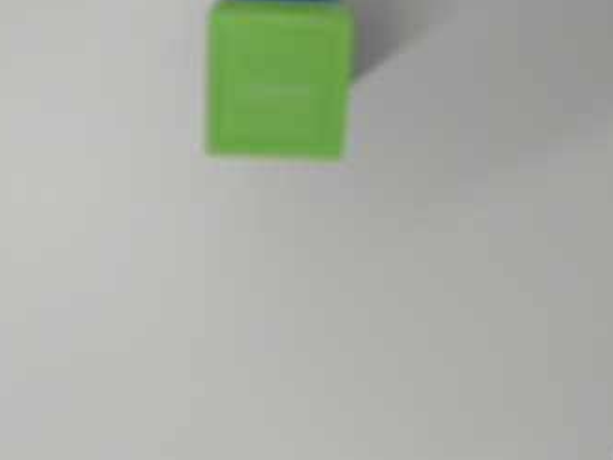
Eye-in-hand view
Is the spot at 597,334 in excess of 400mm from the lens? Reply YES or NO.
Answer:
YES
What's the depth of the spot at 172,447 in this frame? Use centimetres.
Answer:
51.5cm.
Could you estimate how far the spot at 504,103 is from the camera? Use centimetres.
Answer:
Close to 46.0cm.
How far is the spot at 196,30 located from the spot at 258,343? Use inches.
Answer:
Roughly 6.5in in a straight line.
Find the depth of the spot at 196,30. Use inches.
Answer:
Maybe 17.5in.
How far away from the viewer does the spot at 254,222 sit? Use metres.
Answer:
0.475m or so.
